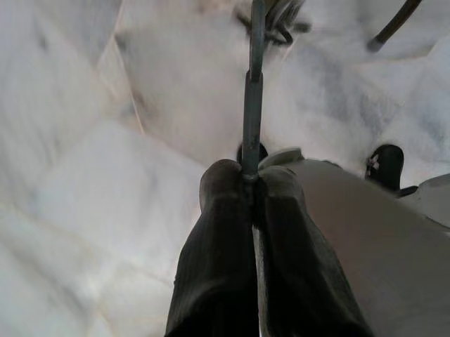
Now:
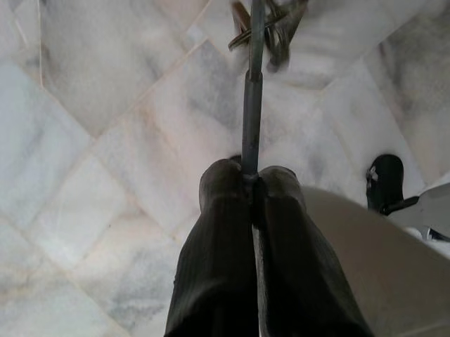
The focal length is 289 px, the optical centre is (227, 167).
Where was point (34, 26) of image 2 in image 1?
[120, 75]
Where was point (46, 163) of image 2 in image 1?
[168, 207]
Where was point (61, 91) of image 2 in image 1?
[164, 132]
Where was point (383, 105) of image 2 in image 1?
out of view
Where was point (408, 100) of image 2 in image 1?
out of view
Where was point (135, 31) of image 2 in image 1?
[223, 48]
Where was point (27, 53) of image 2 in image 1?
[120, 104]
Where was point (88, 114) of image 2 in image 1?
[197, 147]
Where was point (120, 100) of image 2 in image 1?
[226, 123]
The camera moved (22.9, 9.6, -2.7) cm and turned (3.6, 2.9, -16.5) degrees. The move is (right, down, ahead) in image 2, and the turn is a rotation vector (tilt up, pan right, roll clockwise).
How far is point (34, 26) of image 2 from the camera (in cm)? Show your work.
Same point in image 1: (120, 75)
Lens distortion: small
With the camera's turn undone = (120, 75) rotated by (-3.6, -2.9, 16.5) degrees = (134, 65)
Shift in x = 134 - 34 = 100 px
Pixels from centre = 134 - 227 = -93 px
Depth = (focal length * move right - pixels from centre * move ahead) / shift = (289 * 22.9 - (-93) * (-2.7)) / 100 = (6618.1 - 251.1) / 100 = 6367 / 100 = 63.7 cm
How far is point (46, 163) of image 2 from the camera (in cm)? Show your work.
Same point in image 1: (168, 207)
Lens distortion: small
With the camera's turn undone = (168, 207) rotated by (-3.6, -2.9, 16.5) degrees = (140, 205)
Shift in x = 140 - 46 = 94 px
Pixels from centre = 140 - 227 = -87 px
Depth = (focal length * move right - pixels from centre * move ahead) / shift = (289 * 22.9 - (-87) * (-2.7)) / 94 = (6618.1 - 234.9) / 94 = 6383.2 / 94 = 67.9 cm
